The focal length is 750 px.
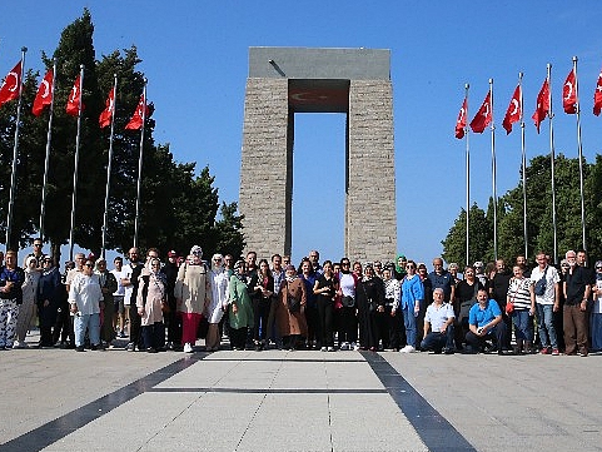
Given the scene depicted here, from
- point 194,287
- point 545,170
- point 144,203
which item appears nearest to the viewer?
point 194,287

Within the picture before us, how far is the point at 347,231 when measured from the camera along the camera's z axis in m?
32.6

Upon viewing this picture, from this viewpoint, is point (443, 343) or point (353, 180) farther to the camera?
point (353, 180)

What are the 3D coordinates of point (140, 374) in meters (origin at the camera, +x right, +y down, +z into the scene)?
(-1.87, 1.74, 8.83)

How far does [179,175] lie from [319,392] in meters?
30.2

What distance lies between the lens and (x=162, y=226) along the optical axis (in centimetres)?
3138

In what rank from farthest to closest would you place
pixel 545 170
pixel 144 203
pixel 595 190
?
pixel 545 170 > pixel 595 190 > pixel 144 203

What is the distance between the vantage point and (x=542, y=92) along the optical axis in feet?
68.4

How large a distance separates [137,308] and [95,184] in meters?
16.9

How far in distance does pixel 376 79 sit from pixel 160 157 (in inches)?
386

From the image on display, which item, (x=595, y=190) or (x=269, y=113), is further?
(x=595, y=190)

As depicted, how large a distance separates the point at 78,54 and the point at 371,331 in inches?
870

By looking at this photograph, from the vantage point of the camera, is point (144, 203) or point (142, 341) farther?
point (144, 203)

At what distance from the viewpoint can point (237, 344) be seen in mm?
12749

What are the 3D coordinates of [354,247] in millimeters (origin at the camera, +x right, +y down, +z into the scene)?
(2136, 844, 29876)

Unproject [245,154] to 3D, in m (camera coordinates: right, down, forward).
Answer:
(-2.25, -2.92, 30.83)

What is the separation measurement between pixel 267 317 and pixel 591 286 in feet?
18.0

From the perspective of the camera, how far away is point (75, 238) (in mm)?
29764

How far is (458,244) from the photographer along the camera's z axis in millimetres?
75251

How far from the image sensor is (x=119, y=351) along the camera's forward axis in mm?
12374

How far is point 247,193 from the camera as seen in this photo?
3055 cm

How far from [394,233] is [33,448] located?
2572 centimetres

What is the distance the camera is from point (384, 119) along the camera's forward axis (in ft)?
102
